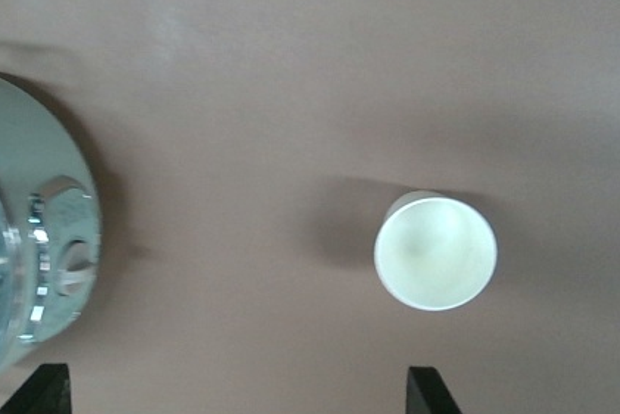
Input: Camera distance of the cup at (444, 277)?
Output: That's 38.9 centimetres.
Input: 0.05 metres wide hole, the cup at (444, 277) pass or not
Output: No
